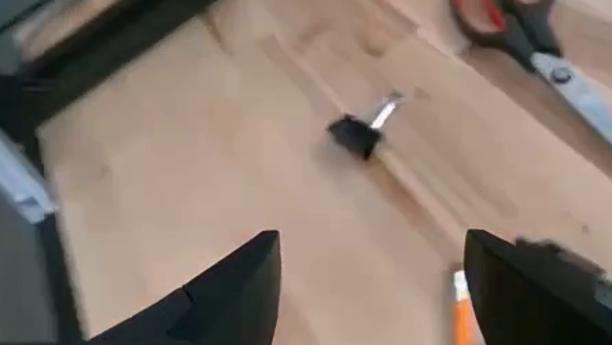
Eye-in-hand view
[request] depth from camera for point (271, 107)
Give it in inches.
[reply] The z-distance from the camera to point (271, 107) is 13.4 in.
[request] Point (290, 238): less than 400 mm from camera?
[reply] Yes.
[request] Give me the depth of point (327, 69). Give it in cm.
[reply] Seen from the camera, point (327, 69) lies at a depth of 33.8 cm.
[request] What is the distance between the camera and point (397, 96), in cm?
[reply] From the viewpoint of this photo, point (397, 96) is 30.3 cm away.
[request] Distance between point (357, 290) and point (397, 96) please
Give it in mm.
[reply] A string stretched from point (357, 290) to point (397, 96) would measure 134 mm.
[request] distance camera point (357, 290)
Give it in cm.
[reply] Relative to the camera, point (357, 290) sits at a depth of 24.9 cm.
